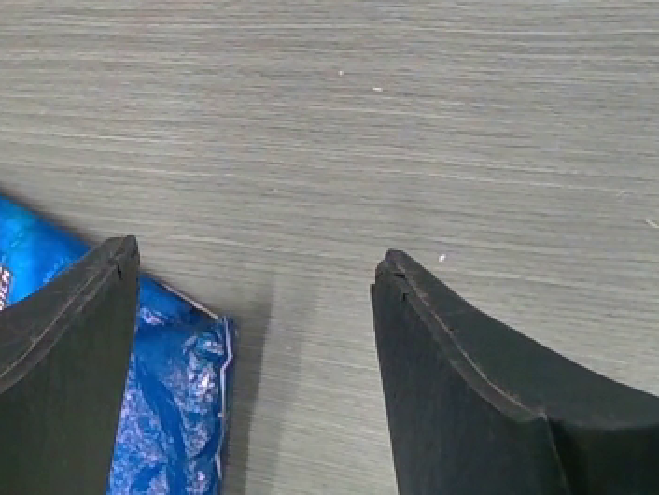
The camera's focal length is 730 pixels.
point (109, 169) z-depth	40.9 cm.
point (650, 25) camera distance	33.9 cm.
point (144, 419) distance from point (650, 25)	30.5 cm.
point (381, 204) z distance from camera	37.0 cm.
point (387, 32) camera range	36.9 cm.
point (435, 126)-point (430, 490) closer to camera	Point (430, 490).
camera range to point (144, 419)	36.5 cm.
